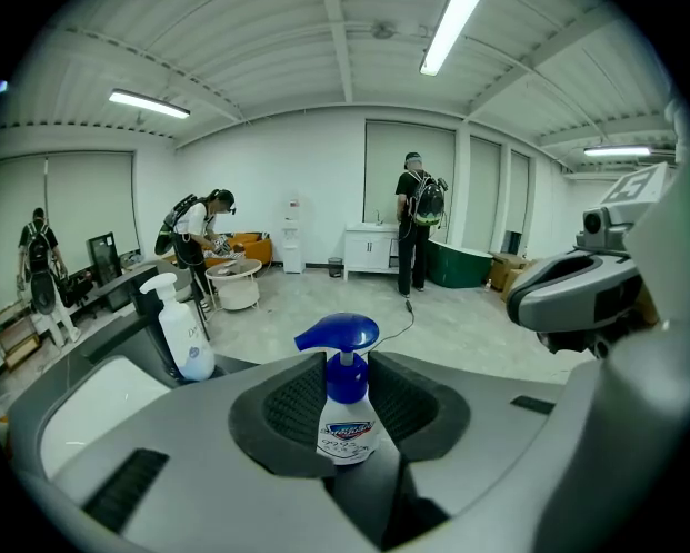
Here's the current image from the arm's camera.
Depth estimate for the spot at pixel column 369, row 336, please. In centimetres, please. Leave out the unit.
10.6
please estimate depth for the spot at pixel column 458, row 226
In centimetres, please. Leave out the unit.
273.6
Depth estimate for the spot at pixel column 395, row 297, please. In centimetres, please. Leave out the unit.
215.7
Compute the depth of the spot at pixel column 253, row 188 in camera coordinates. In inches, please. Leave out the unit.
108.5
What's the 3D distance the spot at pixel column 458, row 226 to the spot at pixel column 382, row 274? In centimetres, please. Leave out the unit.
172.9
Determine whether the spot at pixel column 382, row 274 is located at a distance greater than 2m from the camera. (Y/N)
Y
